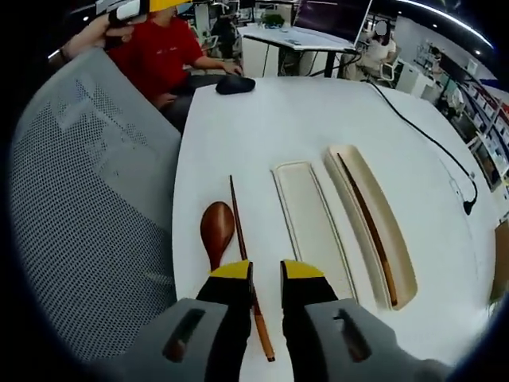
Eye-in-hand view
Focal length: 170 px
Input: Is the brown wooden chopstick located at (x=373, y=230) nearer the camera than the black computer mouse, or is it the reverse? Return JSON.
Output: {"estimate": "brown wooden chopstick"}
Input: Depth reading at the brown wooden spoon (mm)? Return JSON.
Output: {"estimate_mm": 180}
